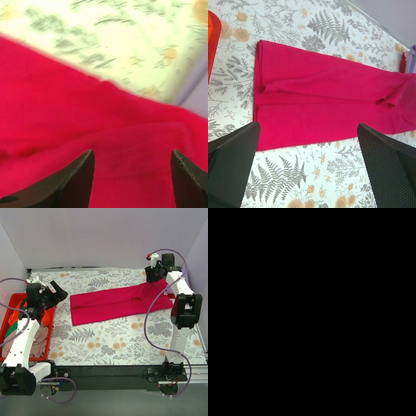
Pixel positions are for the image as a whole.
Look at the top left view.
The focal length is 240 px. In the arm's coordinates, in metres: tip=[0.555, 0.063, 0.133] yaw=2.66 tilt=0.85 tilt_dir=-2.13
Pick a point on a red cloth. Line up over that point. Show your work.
Red cloth: at (131, 153)
Where the gripper would land: (127, 146)
Gap right in the image ≈ 0.003 m
Gap up in the image ≈ -0.006 m
Image right, in the arm's axes = (cos(yaw), sin(yaw)) = (cos(2.66), sin(2.66)) = (-0.886, 0.463)
Image up, in the arm's axes = (-sin(yaw), cos(yaw)) = (-0.463, -0.886)
Move = gap right × image right + gap up × image up = 0.003 × (-0.886, 0.463) + (-0.006) × (-0.463, -0.886) = (0.000, 0.007) m
New position = tip + move = (0.555, 0.063) + (0.000, 0.007) = (0.555, 0.070) m
Distance to move = √(0.000² + 0.007²) = 0.007 m
Lined up before the move (within 0.02 m)? 0.007 < 0.02, so yes
